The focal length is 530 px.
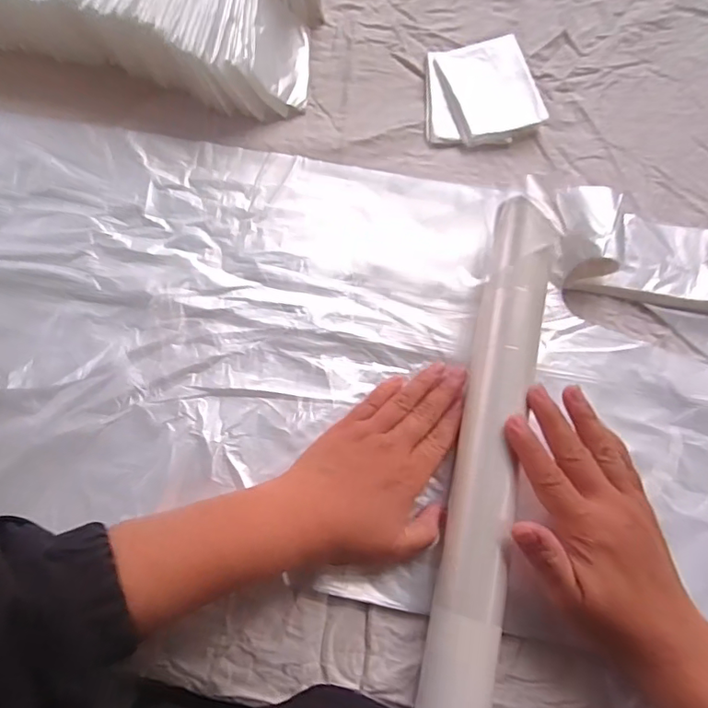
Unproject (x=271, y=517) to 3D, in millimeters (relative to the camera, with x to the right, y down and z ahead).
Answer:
(-49, 95, 299)

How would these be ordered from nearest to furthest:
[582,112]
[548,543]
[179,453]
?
[548,543]
[179,453]
[582,112]

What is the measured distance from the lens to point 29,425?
33.0 centimetres

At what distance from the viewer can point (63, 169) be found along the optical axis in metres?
0.388

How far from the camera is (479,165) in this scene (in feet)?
1.471

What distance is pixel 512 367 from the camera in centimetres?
36.0

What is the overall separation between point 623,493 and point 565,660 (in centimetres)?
11.1

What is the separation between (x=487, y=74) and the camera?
18.05 inches

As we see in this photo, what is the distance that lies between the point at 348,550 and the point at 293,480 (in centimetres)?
5.2

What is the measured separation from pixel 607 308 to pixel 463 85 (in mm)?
207

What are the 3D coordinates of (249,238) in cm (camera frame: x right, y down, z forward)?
(-7.9, -8.5, 39.5)

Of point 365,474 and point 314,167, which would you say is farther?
point 314,167

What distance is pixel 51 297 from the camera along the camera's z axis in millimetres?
358

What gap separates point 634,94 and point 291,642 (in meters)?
0.496

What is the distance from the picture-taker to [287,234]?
15.71 inches

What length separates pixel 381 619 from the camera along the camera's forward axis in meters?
0.336

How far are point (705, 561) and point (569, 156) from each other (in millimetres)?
305

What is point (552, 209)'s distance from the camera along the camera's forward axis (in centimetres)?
39.1

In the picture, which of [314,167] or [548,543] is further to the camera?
[314,167]

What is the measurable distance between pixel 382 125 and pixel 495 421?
0.256 metres

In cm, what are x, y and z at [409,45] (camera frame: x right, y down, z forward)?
(4.2, -25.8, 47.6)

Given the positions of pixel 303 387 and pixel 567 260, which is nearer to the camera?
pixel 303 387

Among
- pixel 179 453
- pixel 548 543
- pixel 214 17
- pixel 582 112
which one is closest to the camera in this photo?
pixel 548 543
